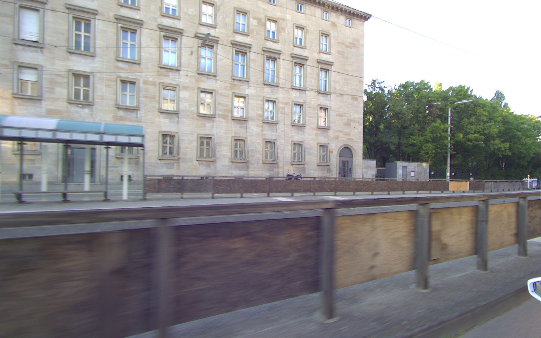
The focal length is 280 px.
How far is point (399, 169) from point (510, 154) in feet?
77.5

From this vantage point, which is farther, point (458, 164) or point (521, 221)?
point (458, 164)

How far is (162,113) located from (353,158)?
22.0 meters

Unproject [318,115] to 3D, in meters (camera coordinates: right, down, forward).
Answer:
(5.36, -6.24, 32.45)

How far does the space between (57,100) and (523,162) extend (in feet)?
243

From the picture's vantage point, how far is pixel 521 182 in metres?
29.2

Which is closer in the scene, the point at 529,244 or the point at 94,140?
the point at 529,244

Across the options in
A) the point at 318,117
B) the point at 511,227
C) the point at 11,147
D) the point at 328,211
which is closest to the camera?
the point at 511,227

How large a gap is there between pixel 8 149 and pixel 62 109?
181 inches

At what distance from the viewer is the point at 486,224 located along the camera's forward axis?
4.26m

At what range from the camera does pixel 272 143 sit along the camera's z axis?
1172 inches

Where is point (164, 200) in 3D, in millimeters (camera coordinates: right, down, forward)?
(-4337, 1155, 11153)

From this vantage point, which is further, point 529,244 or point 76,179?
point 76,179

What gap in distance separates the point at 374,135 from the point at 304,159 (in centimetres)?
1556

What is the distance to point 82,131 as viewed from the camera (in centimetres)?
983

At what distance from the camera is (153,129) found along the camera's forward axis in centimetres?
2467

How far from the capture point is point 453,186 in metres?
21.5

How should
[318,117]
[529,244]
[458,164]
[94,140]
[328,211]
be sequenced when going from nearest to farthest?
[529,244] → [328,211] → [94,140] → [318,117] → [458,164]

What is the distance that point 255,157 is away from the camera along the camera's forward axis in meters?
28.8

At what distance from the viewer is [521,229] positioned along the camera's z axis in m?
4.73

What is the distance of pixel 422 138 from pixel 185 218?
135 ft

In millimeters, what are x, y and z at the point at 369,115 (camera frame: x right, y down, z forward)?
(16866, -9178, 48047)

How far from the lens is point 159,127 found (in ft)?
81.7
